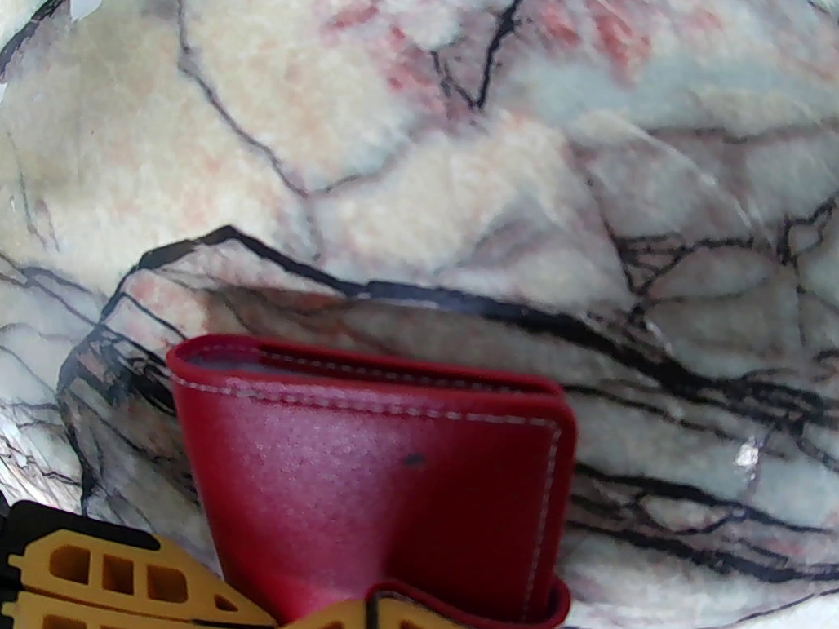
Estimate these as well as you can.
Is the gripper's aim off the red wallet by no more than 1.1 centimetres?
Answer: No.
